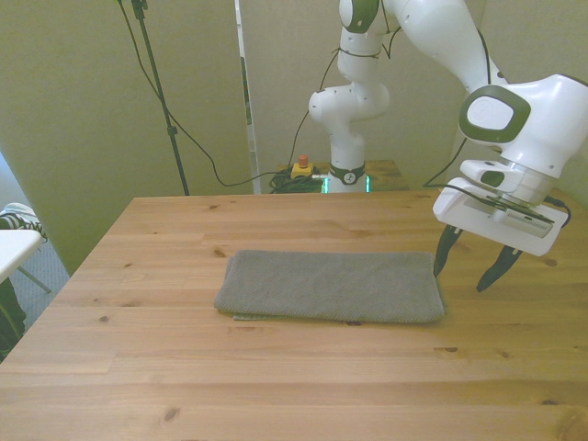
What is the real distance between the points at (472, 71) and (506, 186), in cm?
27.6
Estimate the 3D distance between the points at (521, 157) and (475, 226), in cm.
12.2
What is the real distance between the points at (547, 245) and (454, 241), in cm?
14.4
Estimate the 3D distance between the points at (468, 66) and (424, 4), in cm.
14.4
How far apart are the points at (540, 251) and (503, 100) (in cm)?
25.1
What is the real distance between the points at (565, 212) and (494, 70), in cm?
28.5
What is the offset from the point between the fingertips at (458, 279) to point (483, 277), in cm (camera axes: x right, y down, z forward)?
4.4, -0.5, 0.1
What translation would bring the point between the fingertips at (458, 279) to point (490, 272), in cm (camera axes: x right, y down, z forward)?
4.9, -1.5, -1.2
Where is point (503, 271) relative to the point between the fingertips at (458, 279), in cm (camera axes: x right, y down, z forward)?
6.4, -1.8, -2.4
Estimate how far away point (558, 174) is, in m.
0.526
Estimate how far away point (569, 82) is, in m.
0.494
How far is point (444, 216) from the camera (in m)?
0.581
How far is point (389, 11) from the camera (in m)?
0.742
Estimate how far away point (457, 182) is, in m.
0.568
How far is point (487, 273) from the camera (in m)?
0.634
